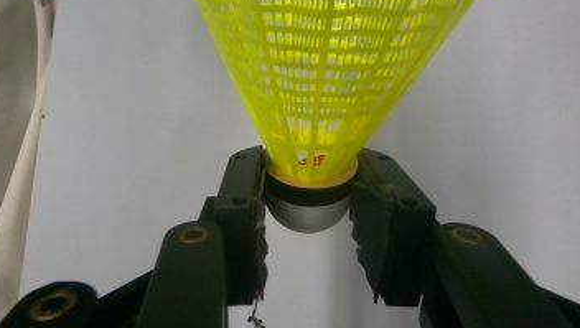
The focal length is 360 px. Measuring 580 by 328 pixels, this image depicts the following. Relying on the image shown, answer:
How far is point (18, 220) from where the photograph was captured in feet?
0.730

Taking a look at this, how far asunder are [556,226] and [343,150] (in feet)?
0.665

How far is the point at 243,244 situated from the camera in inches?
2.98

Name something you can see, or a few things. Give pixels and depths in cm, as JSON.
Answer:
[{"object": "netted cone", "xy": [328, 53], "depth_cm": 6.0}]

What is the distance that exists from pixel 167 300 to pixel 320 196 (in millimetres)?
46

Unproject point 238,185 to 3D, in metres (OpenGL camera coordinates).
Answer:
(-0.012, -0.005, -0.084)

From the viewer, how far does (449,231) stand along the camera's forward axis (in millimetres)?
74

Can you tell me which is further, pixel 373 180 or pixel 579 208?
pixel 579 208

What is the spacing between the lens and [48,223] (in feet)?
0.698

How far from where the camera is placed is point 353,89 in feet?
0.219

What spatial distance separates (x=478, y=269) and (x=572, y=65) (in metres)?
0.236

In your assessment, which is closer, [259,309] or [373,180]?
[373,180]

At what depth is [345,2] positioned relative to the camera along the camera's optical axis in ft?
0.172

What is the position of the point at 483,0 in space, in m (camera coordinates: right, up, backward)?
(0.125, 0.106, -0.236)

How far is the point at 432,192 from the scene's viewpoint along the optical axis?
0.720 feet

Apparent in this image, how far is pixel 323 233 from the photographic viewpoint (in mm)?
215

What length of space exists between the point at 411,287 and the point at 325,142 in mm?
37
